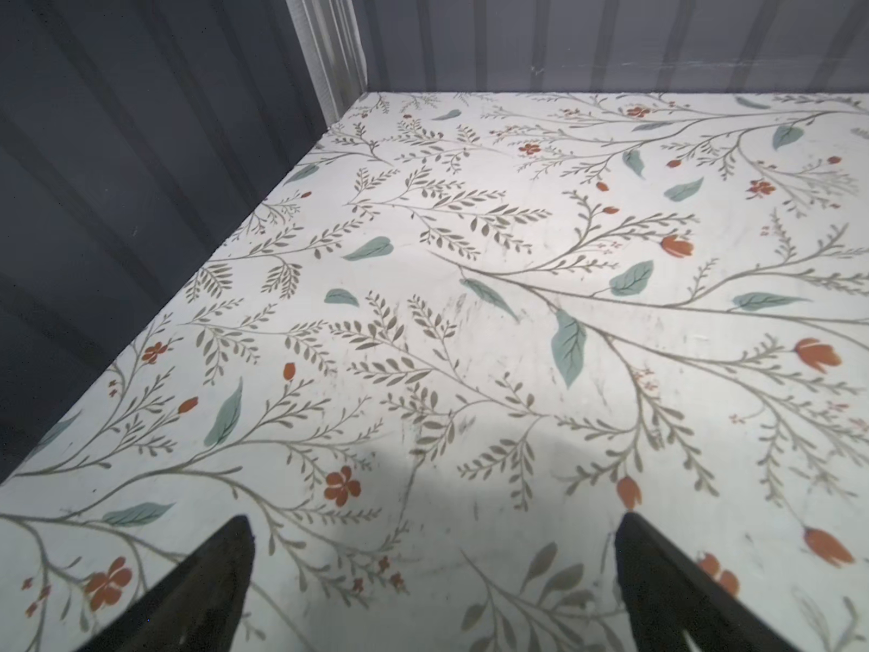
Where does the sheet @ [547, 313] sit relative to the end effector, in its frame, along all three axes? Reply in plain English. Should be 5.9 cm to the right, 1.1 cm up and 10.4 cm forward.
